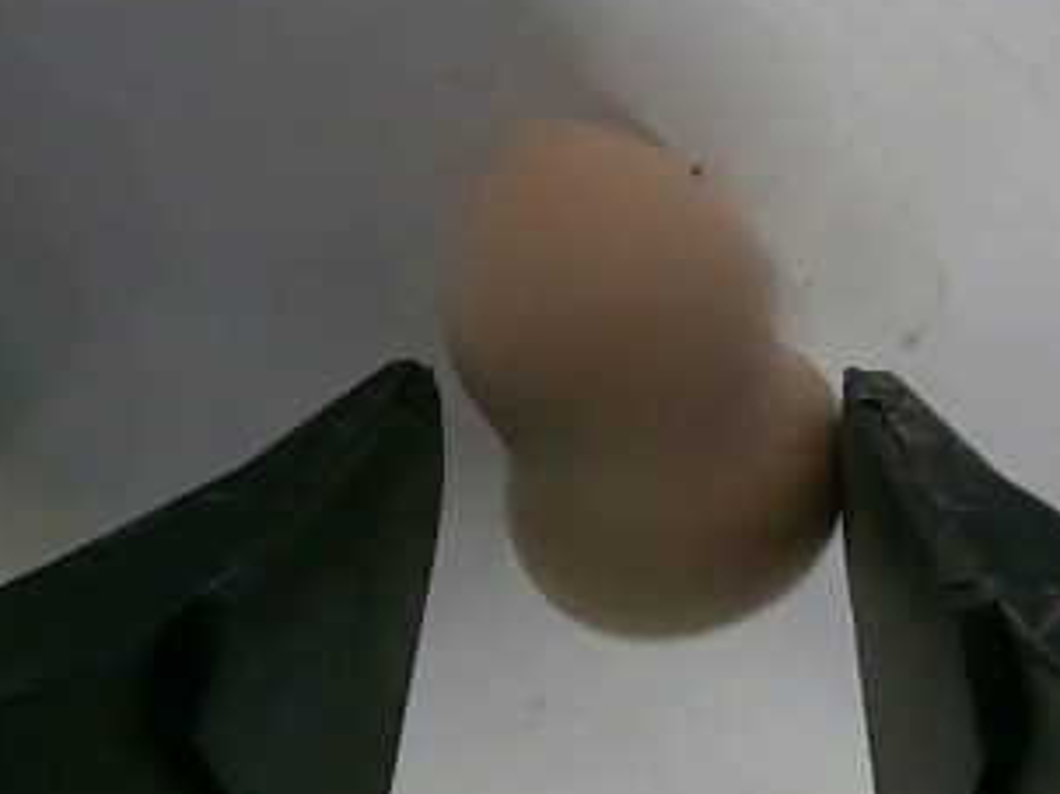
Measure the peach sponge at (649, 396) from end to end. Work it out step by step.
Physical size ≈ 5.7 cm
Opposite edges: (554, 119), (729, 625)
Apparent size = √((729 − 554)² + (625 − 119)²) = 535 px
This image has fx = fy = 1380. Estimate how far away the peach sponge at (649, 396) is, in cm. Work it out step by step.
Depth = focal length × physical size ÷ apparent size = 1380 × 5.7 ÷ 535 = 14.7 cm
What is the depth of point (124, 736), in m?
0.07
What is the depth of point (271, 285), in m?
0.15
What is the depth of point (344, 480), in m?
0.11
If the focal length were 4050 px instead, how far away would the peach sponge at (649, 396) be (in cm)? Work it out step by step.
Depth = focal length × physical size ÷ apparent size = 4050 × 5.7 ÷ 535 = 43.1 cm
